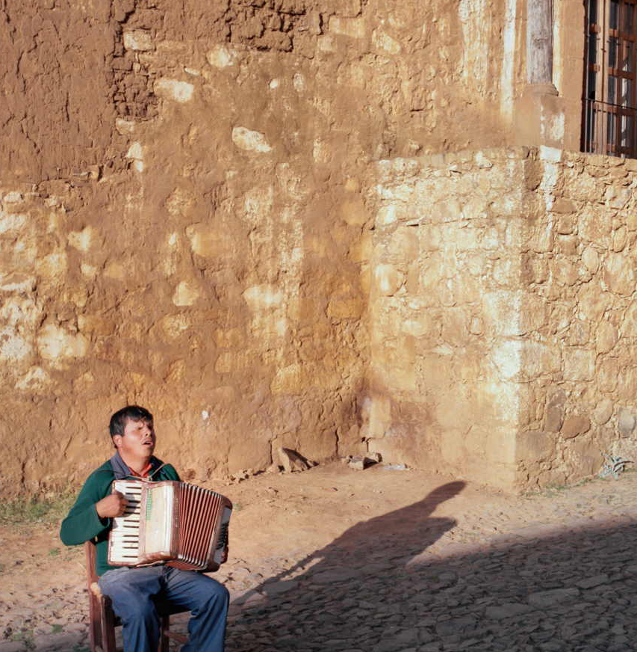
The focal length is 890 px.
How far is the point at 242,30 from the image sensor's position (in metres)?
6.39

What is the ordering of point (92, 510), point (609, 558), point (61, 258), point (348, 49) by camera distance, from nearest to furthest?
point (92, 510)
point (609, 558)
point (61, 258)
point (348, 49)

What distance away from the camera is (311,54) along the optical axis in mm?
6701

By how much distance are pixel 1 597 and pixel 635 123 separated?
7.86m

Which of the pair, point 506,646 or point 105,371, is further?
point 105,371

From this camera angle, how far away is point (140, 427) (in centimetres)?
337

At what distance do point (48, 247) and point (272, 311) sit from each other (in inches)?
65.5

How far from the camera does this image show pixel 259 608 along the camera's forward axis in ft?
13.8

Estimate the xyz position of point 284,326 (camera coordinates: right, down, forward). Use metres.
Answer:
(-0.25, 0.00, 6.62)

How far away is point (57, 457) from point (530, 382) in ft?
10.3

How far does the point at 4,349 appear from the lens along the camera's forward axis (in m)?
5.55

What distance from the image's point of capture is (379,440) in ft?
22.9

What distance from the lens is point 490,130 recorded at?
24.9 feet

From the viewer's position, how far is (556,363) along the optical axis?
6.09 metres

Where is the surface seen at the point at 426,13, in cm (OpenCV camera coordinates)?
(87, -250, 722)

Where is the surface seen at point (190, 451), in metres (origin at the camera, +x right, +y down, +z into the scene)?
(-0.90, 0.88, 6.23)

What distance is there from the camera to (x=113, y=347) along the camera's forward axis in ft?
19.3

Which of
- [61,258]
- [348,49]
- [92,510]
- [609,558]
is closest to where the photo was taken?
[92,510]

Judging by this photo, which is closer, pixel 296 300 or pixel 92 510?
pixel 92 510

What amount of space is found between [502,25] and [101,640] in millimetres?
6169

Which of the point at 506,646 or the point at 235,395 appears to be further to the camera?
the point at 235,395

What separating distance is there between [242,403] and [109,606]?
10.6 ft

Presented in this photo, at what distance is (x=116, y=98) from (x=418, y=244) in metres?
2.34
